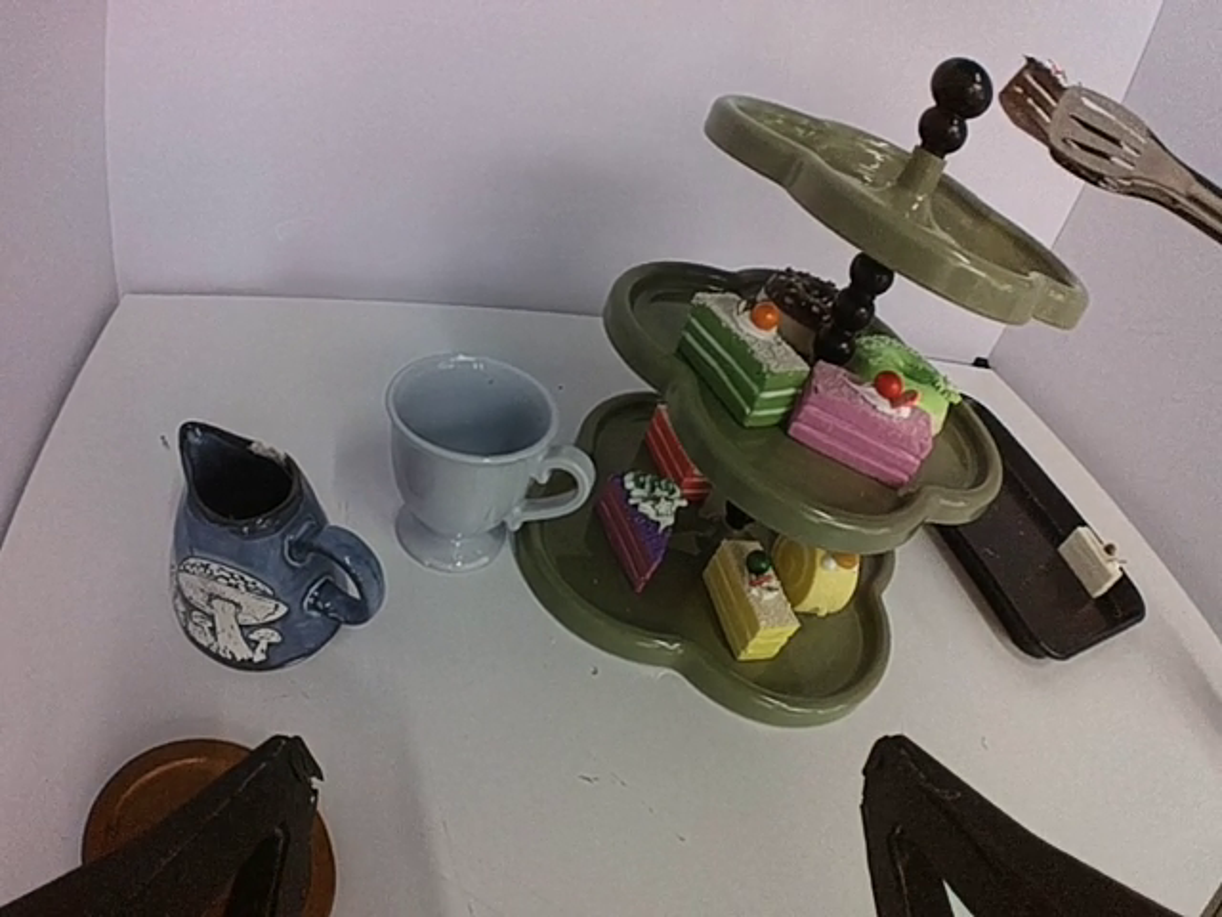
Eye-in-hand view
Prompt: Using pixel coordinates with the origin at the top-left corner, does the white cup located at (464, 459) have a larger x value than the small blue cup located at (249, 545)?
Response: Yes

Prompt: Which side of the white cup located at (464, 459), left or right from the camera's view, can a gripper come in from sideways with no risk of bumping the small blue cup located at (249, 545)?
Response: Right

